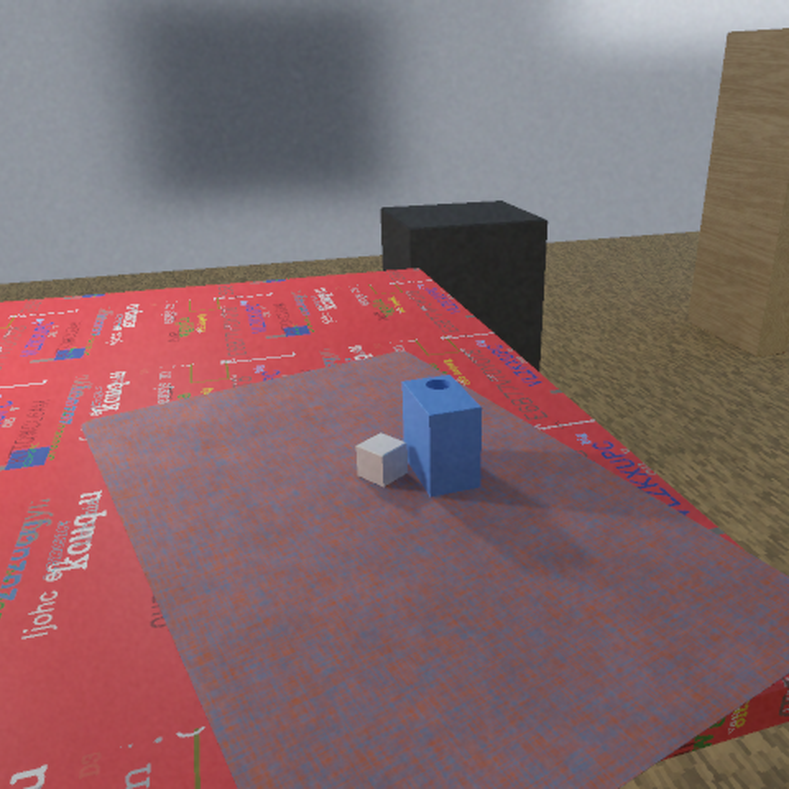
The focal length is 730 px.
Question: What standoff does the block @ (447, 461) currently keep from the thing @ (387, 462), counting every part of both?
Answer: Roughly 0.5 centimeters.

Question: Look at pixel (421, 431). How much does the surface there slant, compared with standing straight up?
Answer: Roughly 0°.

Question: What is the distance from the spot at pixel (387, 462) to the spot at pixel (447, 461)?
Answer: Roughly 4.6 centimeters.

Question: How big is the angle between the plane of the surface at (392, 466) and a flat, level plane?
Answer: Roughly 90°.

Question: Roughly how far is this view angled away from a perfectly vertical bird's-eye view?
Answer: Roughly 66°.

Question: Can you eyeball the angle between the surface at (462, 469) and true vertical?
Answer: Roughly 0°.

